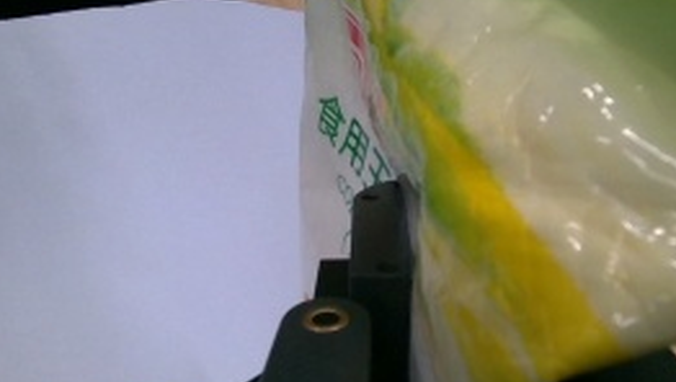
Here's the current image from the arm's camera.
How far does point (166,140) lie from the point of view of this shot?
a) 874 millimetres
b) 234 millimetres
c) 121 millimetres
d) 452 millimetres
d
How far does point (300,27) lie from the point of view of this shot?
a) 1161 millimetres
b) 299 millimetres
c) 152 millimetres
d) 589 millimetres
d
How far does point (21,91) lie from the point of view of this shot?
a) 841 millimetres
b) 2733 millimetres
c) 1516 millimetres
d) 466 millimetres
d
How far does point (101,29) lie from the point of view of this shot?
a) 821 millimetres
b) 535 millimetres
b
How far does point (34,86) lie from the point of view of this shot?
a) 471 millimetres
b) 281 millimetres
a
How far does point (143,236) lie from the point of view of this shot?
a) 180 millimetres
b) 388 millimetres
b
Report the point-to-point distance between point (143,236) and point (300,27).
a) 192 millimetres
b) 299 millimetres
c) 465 millimetres
d) 724 millimetres
b
